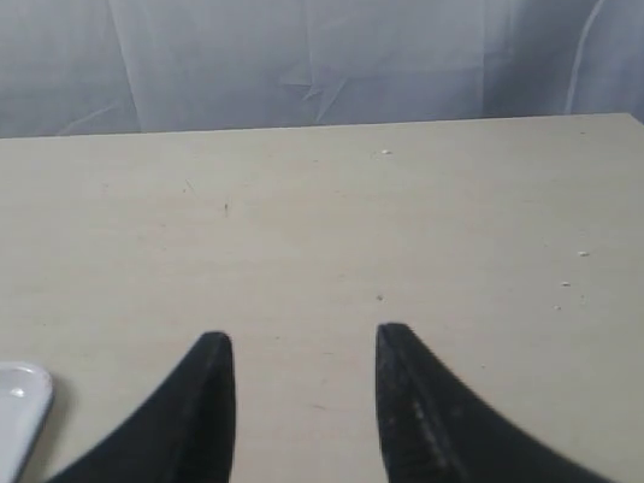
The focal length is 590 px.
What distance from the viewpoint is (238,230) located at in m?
0.50

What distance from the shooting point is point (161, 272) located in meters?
0.45

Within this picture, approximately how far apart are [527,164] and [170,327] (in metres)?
0.38

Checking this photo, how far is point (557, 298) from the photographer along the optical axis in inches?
16.46

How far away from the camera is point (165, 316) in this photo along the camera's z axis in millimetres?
410

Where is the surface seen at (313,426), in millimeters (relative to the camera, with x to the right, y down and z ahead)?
(-5, 101, 331)

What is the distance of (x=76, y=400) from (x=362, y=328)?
0.18 metres

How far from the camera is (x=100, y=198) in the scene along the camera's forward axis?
0.55m

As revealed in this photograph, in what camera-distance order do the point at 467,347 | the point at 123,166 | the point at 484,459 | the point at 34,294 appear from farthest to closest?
1. the point at 123,166
2. the point at 34,294
3. the point at 467,347
4. the point at 484,459

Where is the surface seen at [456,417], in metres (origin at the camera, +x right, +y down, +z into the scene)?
(0.019, 0.024, 0.085)

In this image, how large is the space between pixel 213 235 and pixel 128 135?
0.25 metres

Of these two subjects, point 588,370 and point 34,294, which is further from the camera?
point 34,294

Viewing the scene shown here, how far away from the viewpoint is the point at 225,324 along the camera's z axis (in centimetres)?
40.2

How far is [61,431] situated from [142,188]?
11.02 inches

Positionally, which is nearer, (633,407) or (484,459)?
(484,459)

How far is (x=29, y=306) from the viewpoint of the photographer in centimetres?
42.1

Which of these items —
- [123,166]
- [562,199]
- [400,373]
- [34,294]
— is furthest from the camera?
[123,166]

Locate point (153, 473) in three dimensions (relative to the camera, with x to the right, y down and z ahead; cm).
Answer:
(-2.0, 2.7, 7.0)

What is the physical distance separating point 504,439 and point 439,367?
0.02m

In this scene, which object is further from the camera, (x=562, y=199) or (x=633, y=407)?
(x=562, y=199)

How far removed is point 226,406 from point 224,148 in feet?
1.79

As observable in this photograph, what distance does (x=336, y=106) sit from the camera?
2.716ft

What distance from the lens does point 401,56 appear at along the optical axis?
790 mm
